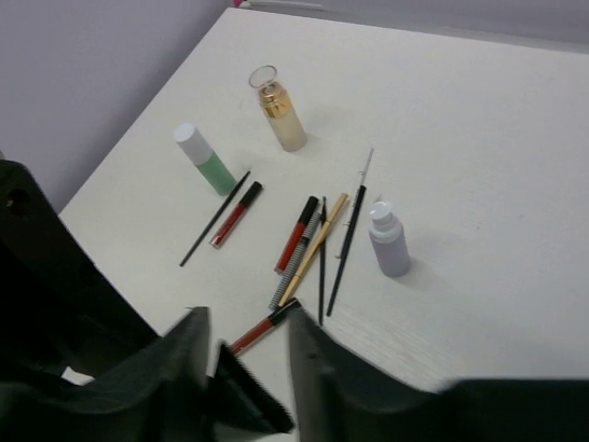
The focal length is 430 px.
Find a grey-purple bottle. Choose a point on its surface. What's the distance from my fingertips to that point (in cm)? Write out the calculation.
Where the fingertips would meet: at (247, 316), depth ~ 14.9 cm
Grey-purple bottle: at (386, 232), depth ~ 37.6 cm
Ahead = object depth - fingertip depth = 37.6 - 14.9 = 22.7 cm
Right of the fingertips ~ 12.3 cm
Down from the fingertips ~ -4.3 cm
Distance = sqrt(ahead**2 + right**2 + down**2) = sqrt(22.7**2 + 12.3**2 + (-4.3)**2) = 26.2 cm
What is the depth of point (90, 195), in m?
0.712
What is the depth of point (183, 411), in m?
0.102
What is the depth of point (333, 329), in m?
0.443
